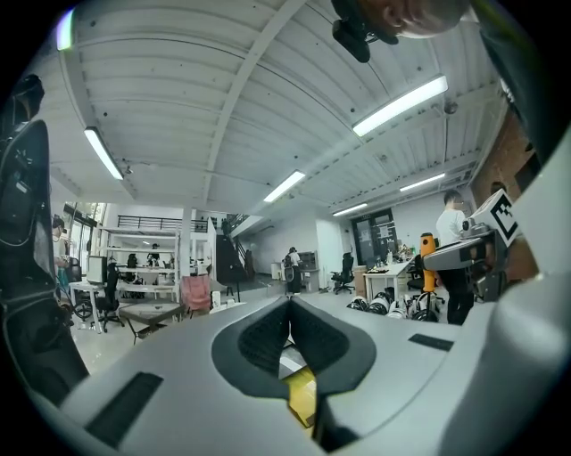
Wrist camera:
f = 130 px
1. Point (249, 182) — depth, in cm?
Close to 262.7 centimetres.
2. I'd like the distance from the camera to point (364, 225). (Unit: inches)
I'd estimate 210.9 inches.
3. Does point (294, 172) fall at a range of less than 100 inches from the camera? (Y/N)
Y
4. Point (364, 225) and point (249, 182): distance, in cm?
It comes to 494.5 centimetres.
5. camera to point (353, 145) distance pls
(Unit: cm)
Looks like 198.1 centimetres.
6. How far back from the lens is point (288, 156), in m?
About 2.211 metres.
